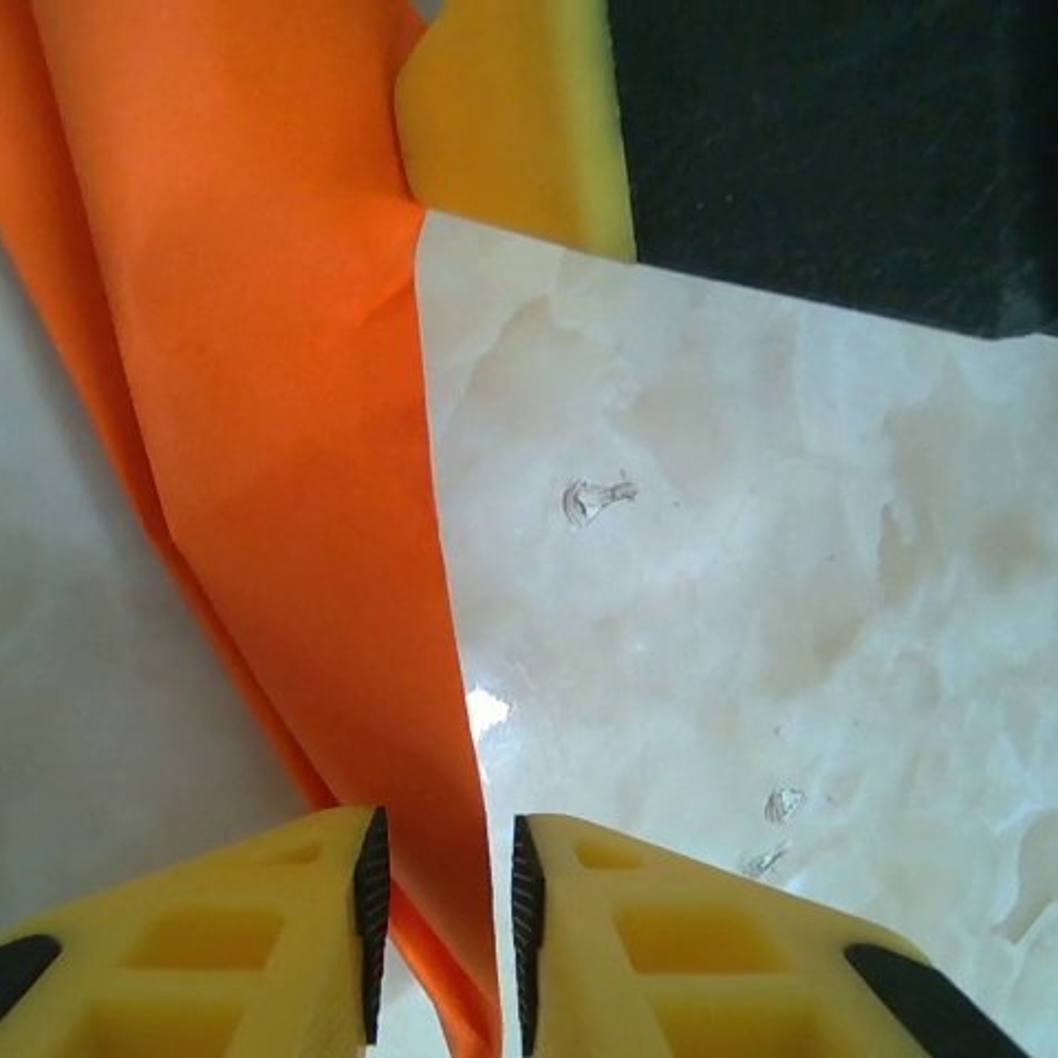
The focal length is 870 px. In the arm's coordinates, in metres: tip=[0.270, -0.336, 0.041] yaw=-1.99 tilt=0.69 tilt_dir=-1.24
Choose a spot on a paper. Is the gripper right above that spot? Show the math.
Paper: pixel (263, 397)
Spot straight below the gripper: (386, 811)
Gap right in the image ≈ -0.015 m
Gap up in the image ≈ 0.050 m
Image right, in the arm's axes = (cos(yaw), sin(yaw)) = (cos(-1.99), sin(-1.99)) = (-0.407, -0.913)
Image up, in the arm's axes = (-sin(yaw), cos(yaw)) = (0.913, -0.407)
Move = gap right × image right + gap up × image up = -0.015 × (-0.407, -0.913) + 0.050 × (0.913, -0.407) = (0.052, -0.007) m
Target = tip + move = (0.270, -0.336) + (0.052, -0.007) = (0.322, -0.343) m
Length of the move = √(0.052² + (-0.007)²) = 0.052 m
Lined up (within 0.02 m)? 0.052 ≥ 0.02, so no
